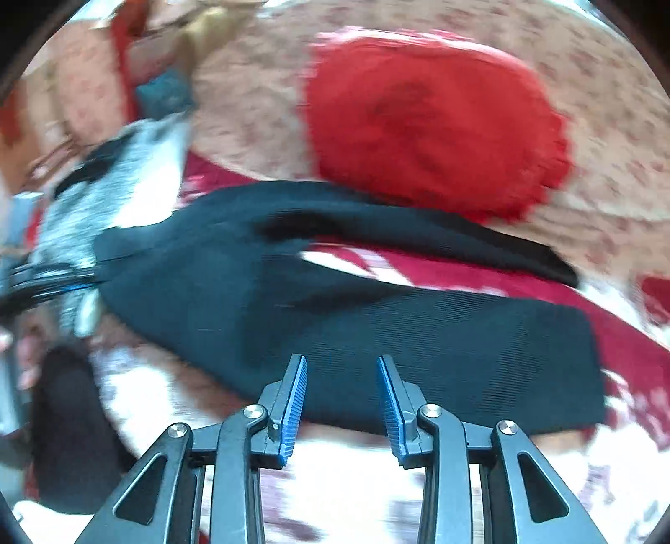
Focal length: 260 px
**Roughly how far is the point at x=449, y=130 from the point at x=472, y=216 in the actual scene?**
About 13.4 cm.

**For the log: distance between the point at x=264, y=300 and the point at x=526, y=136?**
About 36.1 cm.

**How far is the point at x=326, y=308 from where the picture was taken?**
About 18.8 cm.

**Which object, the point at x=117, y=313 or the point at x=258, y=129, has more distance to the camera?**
The point at x=258, y=129.

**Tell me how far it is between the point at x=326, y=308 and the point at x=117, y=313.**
About 24.6 cm.

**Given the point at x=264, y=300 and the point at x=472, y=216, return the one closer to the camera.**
The point at x=264, y=300.

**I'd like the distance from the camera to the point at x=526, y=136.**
About 21.1 cm.

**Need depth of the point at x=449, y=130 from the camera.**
About 25.1 cm.

